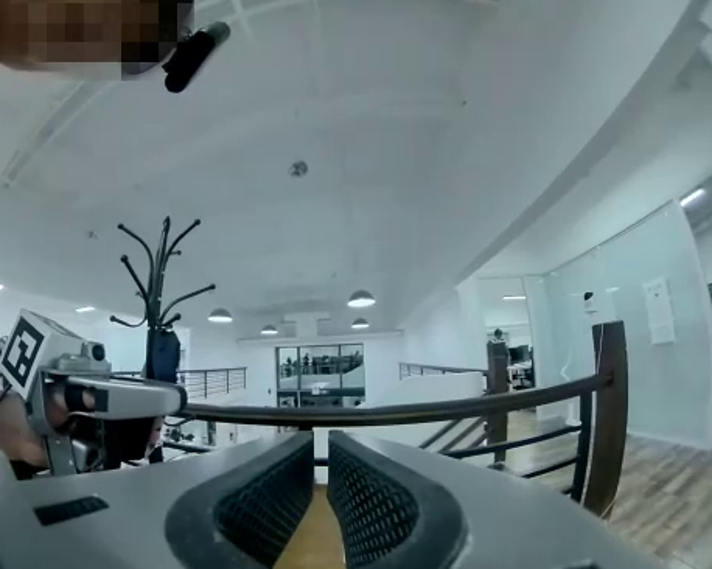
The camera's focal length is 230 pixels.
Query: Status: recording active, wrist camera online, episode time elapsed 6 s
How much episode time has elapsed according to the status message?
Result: The elapsed episode time is 6 s.
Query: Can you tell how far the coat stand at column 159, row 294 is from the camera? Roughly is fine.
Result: 0.6 m
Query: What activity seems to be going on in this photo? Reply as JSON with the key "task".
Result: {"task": "holding up or moving hand-held grippers in an office, with no object grasped"}
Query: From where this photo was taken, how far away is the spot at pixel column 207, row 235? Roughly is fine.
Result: 3.8 m
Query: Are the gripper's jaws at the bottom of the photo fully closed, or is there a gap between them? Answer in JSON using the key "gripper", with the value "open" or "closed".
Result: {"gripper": "open"}
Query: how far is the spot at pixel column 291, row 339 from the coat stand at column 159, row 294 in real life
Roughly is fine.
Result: 6.5 m
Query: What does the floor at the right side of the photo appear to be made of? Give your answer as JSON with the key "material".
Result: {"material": "wood or wood-look planks"}
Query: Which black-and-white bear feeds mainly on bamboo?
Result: The giant panda feeds mainly on bamboo.
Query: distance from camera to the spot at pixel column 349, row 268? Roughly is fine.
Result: 5.7 m
